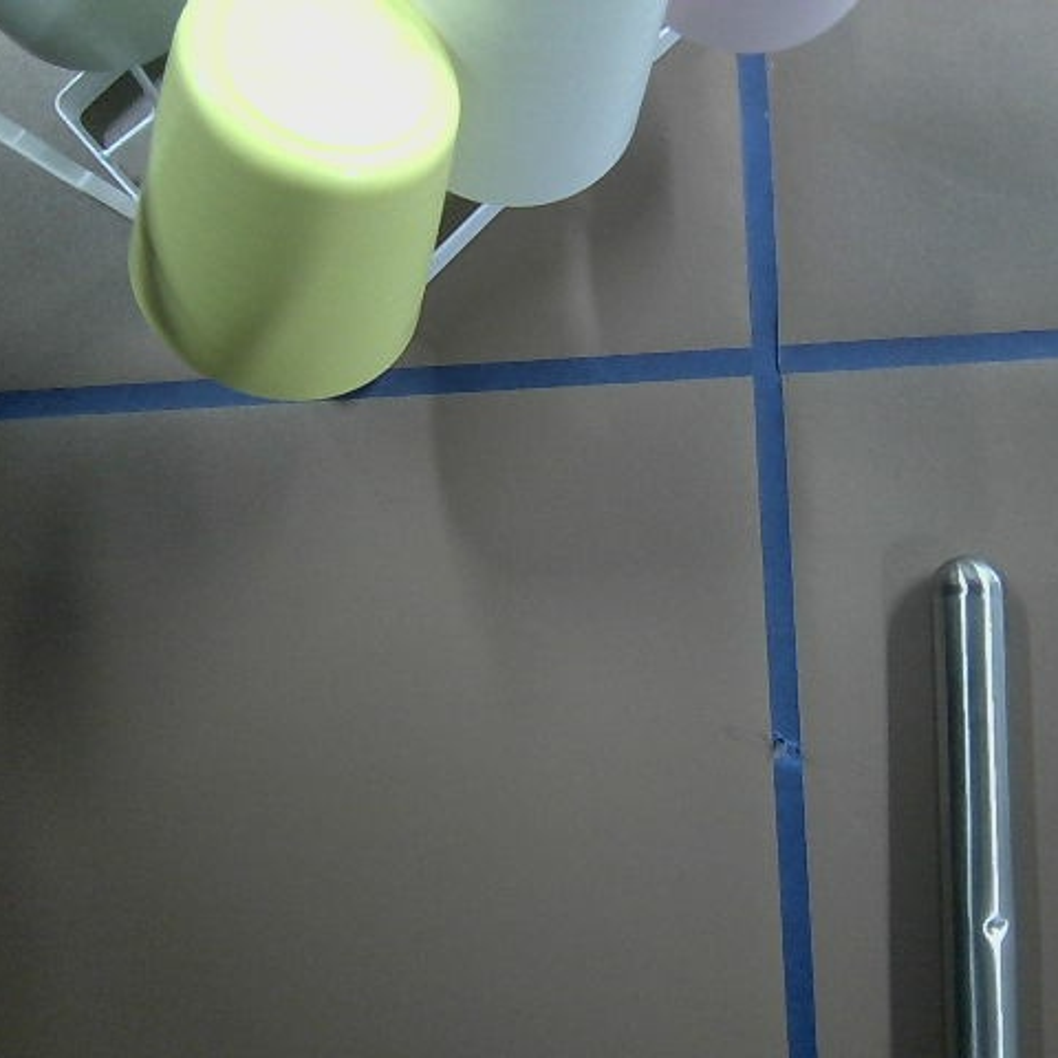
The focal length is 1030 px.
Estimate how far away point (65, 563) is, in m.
0.359
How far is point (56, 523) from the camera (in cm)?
35.9
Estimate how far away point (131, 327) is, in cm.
35.7
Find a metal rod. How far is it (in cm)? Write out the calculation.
Location: (970, 640)
Edge pixels: (947, 809), (1008, 807)
Size in pixels = √((1008 - 947)² + (809 - 807)²) = 61 px
True size ≈ 1.9 cm
Distance from the camera = focal length × true size / size in pixels = 1030 × 1.9 / 61 = 32.1 cm
